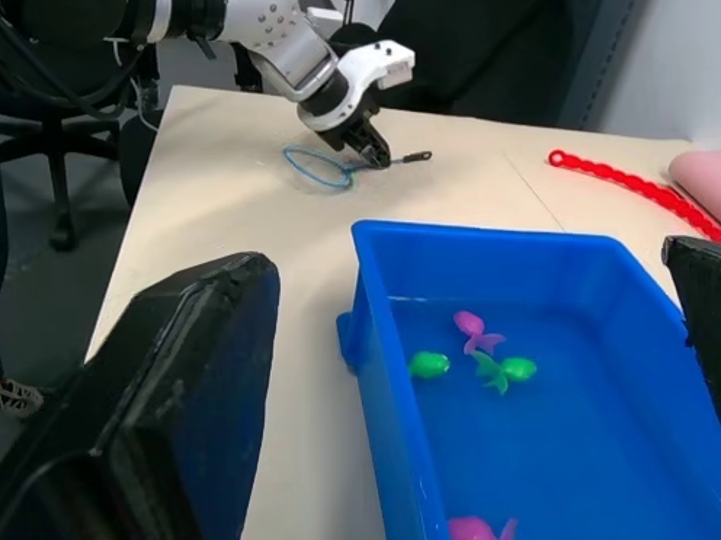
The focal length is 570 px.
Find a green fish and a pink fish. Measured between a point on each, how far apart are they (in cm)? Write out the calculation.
Green fish: pixel (515, 369), depth: about 35.0 cm
Pink fish: pixel (470, 325), depth: about 37.2 cm
Offset across the image: about 3.5 cm
Depth offset = 37.2 - 35.0 = 2.2 cm
Straight-line distance = sqrt(offset across the image^2 + depth offset^2) = sqrt(3.5^2 + 2.2^2) = 4.1 cm
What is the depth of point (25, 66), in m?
0.357
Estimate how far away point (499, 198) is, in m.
0.613
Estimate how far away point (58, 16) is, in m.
0.328
